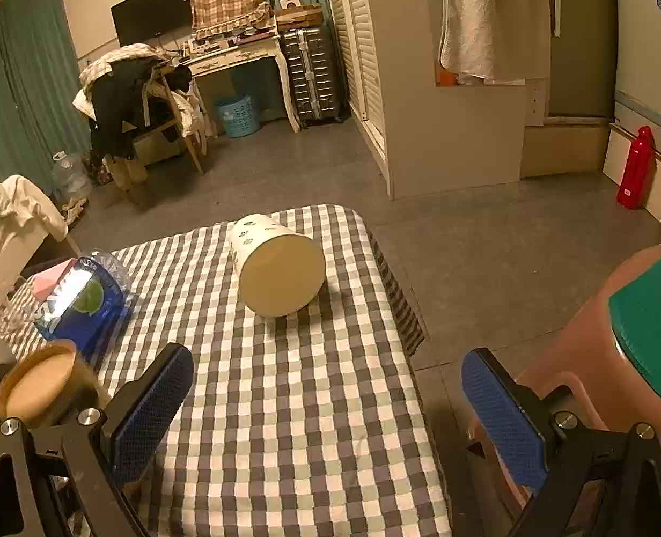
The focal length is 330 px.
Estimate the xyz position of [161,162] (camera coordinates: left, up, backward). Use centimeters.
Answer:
(128.4, 79.2, -218.0)

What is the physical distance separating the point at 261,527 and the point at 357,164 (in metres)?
1.618

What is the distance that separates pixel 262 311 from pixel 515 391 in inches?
8.16

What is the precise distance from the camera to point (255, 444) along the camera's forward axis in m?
0.189

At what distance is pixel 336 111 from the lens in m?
2.076

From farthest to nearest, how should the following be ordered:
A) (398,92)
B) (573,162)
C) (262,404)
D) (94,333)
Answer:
1. (573,162)
2. (398,92)
3. (94,333)
4. (262,404)

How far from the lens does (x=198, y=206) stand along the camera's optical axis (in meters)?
1.574

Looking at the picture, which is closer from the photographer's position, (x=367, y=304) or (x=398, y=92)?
(x=367, y=304)

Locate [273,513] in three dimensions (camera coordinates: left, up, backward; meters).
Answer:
(0.033, -0.144, -0.153)

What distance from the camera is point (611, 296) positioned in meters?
0.256

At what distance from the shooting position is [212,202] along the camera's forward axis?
157.9cm

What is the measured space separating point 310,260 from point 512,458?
0.679 ft

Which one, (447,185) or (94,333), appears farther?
(447,185)

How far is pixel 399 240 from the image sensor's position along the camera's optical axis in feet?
3.684

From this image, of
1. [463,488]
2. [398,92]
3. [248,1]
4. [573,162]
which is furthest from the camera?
[248,1]

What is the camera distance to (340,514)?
0.488 feet

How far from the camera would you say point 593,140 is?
1.136 metres

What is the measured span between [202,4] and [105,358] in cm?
253.6

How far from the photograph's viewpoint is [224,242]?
0.366 meters

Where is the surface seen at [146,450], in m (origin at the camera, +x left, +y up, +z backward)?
(0.049, -0.050, -0.070)

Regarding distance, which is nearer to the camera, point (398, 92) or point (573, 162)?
point (398, 92)

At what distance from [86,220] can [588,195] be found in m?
2.914

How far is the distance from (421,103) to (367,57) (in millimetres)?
509
